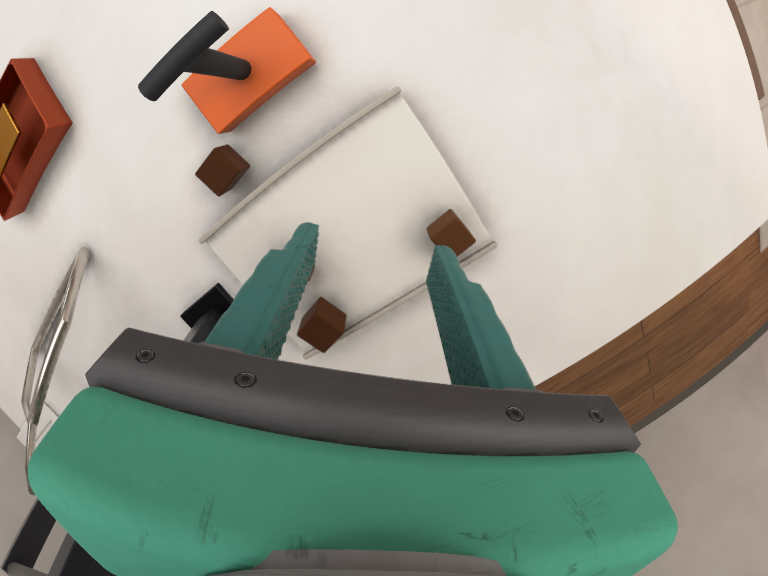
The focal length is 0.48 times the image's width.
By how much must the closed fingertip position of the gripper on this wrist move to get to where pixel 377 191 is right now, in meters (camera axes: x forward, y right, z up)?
(0.094, 0.000, 0.061)

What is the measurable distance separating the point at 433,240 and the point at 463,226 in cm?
2.6

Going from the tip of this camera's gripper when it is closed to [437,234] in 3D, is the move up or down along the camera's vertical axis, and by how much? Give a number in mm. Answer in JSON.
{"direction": "up", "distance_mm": 22}

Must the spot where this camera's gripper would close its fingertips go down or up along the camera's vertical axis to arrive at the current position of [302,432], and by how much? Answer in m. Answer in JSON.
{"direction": "down", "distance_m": 0.045}

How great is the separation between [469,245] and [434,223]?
0.035m

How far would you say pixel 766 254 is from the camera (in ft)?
3.810

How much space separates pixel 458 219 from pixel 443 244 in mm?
23

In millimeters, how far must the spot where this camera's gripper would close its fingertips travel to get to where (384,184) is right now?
113

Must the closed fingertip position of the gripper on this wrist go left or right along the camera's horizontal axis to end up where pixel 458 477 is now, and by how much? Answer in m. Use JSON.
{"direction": "right", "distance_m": 0.018}

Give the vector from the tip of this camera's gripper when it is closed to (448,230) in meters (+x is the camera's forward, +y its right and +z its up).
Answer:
(0.075, 0.056, 0.025)

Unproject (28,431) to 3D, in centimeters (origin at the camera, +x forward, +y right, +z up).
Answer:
(25.6, -40.5, -16.3)

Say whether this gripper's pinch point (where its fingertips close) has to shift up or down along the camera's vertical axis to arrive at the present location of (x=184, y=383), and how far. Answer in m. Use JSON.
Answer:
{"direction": "down", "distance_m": 0.038}

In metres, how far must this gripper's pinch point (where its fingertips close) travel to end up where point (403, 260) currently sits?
0.125

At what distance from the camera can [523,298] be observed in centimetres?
37.7

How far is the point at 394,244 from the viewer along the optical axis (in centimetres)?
32.3

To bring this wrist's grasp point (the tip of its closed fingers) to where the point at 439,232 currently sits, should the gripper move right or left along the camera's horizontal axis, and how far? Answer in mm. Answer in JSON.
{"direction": "right", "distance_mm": 49}

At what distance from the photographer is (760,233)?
1.100 m

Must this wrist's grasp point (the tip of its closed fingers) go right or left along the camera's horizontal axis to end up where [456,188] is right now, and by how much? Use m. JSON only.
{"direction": "right", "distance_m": 0.067}

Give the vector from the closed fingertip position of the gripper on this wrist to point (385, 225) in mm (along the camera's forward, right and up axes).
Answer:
(108, 7, 35)

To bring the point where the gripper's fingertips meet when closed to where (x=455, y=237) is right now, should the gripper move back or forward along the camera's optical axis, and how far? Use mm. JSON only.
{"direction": "forward", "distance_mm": 78}
